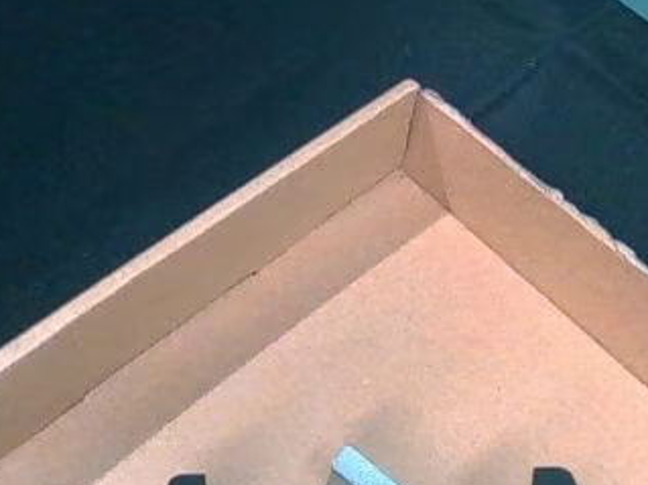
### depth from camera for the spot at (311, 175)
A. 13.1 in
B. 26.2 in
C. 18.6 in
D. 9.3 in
D

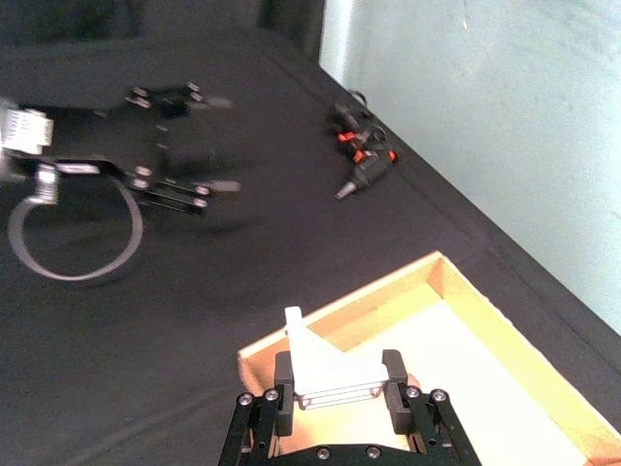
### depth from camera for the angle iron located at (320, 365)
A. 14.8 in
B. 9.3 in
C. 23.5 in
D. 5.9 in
D

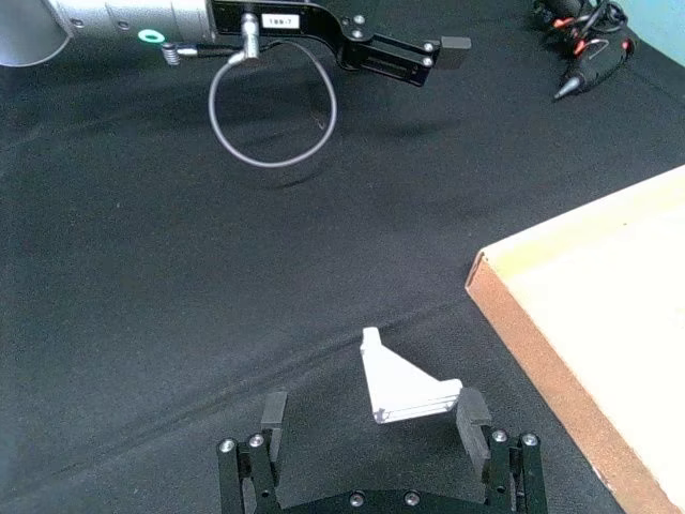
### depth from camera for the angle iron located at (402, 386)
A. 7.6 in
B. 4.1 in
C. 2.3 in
A

